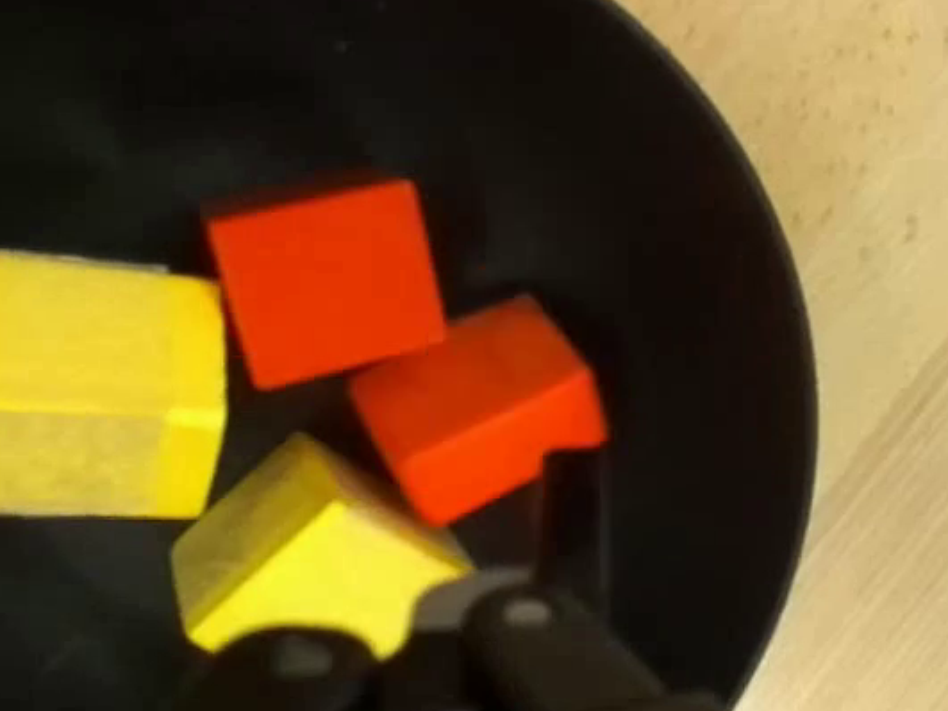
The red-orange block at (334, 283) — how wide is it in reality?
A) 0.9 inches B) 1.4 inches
B
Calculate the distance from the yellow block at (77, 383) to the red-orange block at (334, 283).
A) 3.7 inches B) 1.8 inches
B
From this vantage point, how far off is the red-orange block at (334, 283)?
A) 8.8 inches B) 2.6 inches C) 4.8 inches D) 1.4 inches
A
